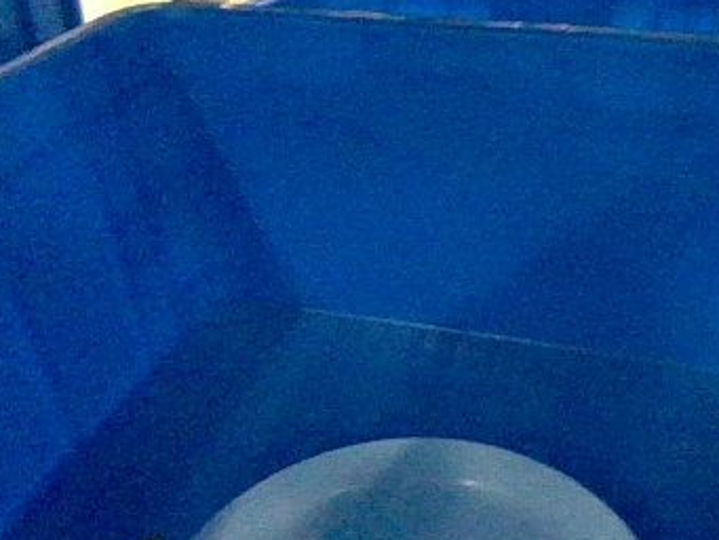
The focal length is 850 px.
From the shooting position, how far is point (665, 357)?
0.422 metres

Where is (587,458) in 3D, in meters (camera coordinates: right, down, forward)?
(0.105, 0.087, 0.376)

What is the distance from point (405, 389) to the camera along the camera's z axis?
1.409 ft

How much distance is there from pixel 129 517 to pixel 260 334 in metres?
0.136

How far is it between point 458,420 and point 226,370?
126 mm

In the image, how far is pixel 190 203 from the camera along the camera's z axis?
45.7 centimetres

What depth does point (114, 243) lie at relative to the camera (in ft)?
1.350

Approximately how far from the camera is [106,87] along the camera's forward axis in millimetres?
404

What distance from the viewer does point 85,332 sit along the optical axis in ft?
1.304

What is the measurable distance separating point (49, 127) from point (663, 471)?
30.1 centimetres

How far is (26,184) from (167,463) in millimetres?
134

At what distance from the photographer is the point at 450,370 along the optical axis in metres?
0.439

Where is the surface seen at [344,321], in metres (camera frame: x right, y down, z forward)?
(-0.008, 0.030, 0.482)

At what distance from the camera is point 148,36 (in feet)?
1.408

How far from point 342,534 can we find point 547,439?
111mm

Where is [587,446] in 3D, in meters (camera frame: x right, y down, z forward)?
(0.106, 0.082, 0.382)

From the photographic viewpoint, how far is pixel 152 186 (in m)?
0.434

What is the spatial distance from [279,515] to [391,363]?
0.122 metres
